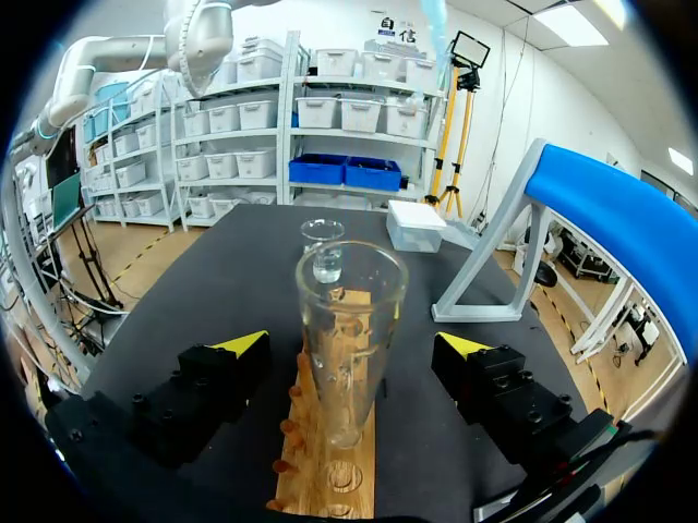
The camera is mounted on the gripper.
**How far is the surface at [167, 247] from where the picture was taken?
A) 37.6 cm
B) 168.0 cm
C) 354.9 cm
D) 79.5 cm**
B

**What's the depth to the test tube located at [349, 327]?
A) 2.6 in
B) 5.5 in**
A

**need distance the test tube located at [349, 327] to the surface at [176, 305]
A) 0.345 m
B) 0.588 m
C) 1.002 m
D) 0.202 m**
A

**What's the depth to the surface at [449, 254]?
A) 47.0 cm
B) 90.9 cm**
A

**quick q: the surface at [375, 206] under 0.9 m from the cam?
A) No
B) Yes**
A

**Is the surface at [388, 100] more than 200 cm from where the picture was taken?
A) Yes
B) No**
B

